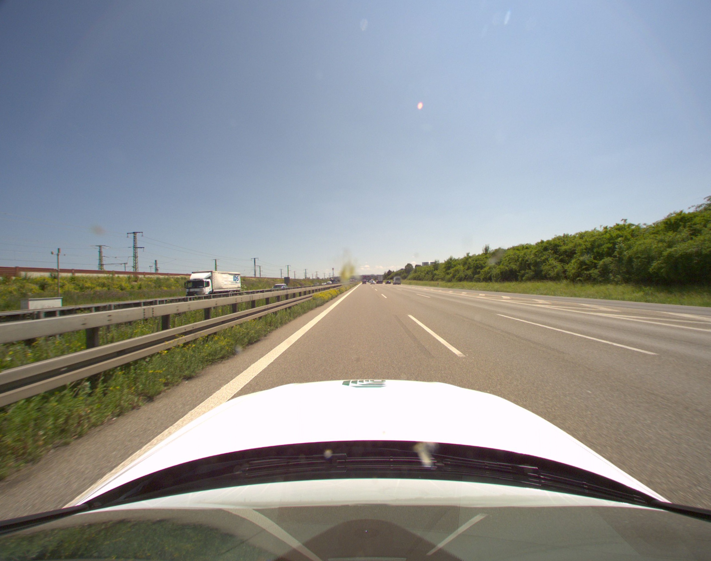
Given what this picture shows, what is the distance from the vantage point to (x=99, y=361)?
332 centimetres

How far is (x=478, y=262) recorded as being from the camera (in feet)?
170

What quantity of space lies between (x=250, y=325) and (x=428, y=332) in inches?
187

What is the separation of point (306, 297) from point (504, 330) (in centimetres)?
1070

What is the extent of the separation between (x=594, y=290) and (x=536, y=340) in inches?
881

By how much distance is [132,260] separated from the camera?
5420cm

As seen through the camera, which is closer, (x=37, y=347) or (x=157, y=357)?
(x=37, y=347)

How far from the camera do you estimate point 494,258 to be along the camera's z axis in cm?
5131

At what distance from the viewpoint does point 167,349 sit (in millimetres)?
4339

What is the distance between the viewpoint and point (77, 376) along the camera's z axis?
3.01 metres

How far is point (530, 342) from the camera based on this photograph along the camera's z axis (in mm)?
6078

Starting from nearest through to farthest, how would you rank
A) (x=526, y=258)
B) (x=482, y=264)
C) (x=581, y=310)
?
(x=581, y=310)
(x=526, y=258)
(x=482, y=264)

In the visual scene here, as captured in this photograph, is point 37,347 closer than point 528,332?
Yes

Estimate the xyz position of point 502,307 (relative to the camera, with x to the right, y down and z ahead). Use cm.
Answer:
(729, 144, 1363)

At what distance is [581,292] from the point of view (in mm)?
21282

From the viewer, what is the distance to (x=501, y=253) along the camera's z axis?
48.6m

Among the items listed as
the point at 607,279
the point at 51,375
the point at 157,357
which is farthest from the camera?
the point at 607,279

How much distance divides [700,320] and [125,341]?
15.2m

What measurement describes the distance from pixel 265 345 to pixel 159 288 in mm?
40295

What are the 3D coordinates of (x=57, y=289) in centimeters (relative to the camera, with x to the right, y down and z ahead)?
(-3153, 110, 2769)

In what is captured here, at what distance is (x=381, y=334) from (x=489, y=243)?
57134 mm

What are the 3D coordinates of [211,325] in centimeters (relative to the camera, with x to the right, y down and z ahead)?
(-326, 100, 581)

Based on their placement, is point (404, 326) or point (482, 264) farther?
point (482, 264)
